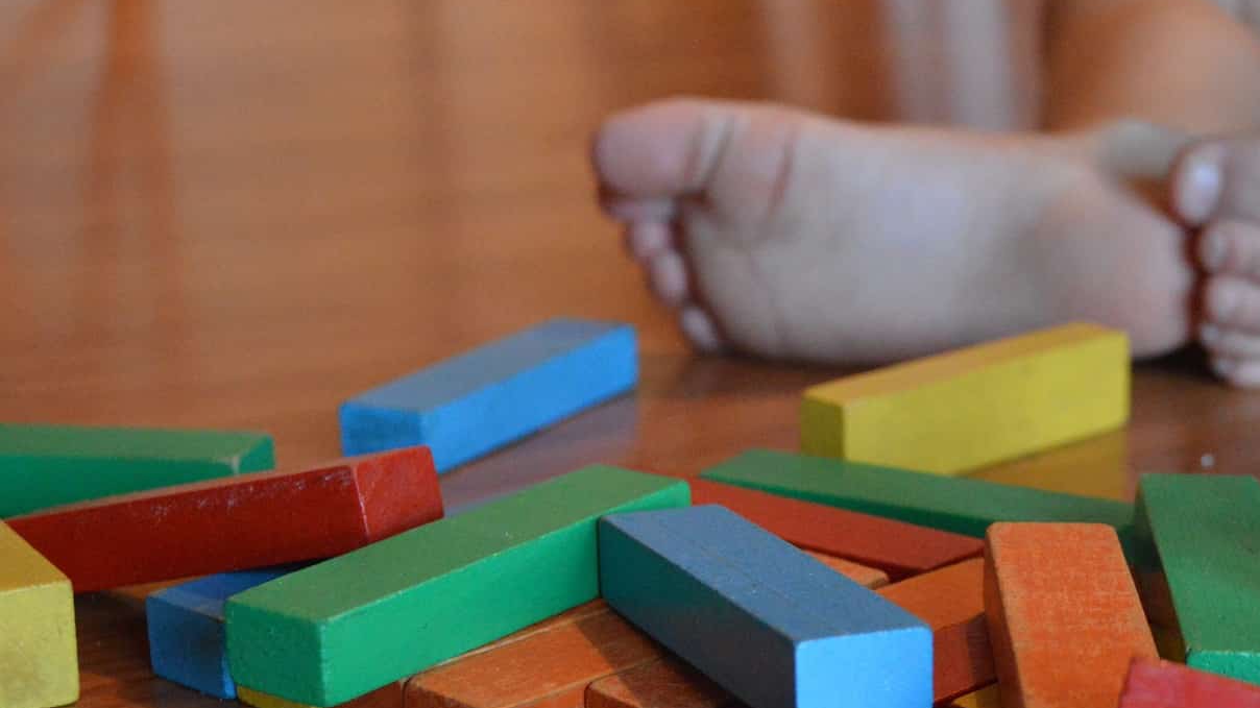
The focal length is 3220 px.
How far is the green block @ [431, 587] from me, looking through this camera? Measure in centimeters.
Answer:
About 53.9 centimeters.
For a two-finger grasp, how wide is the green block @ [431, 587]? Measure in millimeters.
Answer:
About 23 millimeters.
